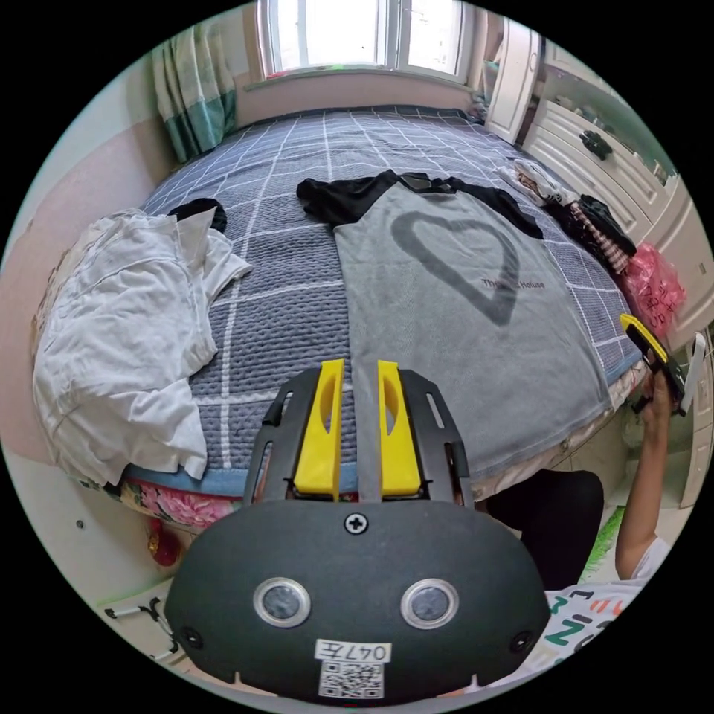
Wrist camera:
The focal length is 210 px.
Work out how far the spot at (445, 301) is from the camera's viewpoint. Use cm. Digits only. 35.7
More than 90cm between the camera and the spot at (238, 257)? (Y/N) N
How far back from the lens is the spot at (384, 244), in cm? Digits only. 40.0
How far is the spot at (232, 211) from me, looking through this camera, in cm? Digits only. 44.8
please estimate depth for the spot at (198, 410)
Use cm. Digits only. 27.1
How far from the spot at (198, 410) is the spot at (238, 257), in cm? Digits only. 32.7
